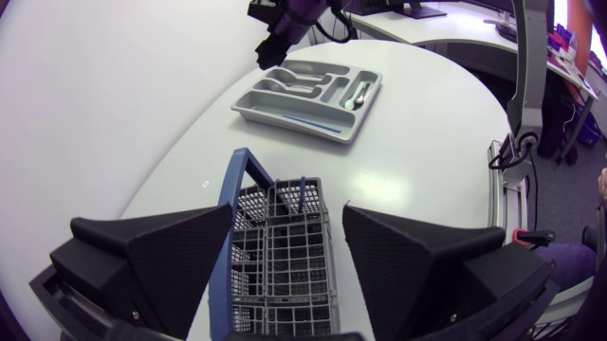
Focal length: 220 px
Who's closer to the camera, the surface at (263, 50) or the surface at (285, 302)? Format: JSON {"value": "surface at (285, 302)"}
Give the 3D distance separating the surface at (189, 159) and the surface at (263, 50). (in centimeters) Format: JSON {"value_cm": 41.9}
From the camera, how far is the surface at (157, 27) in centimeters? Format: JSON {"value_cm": 49.7}
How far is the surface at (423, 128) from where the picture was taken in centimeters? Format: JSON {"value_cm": 43.6}
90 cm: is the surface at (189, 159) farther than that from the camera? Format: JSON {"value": false}
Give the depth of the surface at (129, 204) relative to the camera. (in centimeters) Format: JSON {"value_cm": 54.8}
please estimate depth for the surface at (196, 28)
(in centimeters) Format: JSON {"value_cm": 62.0}
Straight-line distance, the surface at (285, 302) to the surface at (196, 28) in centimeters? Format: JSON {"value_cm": 82.3}
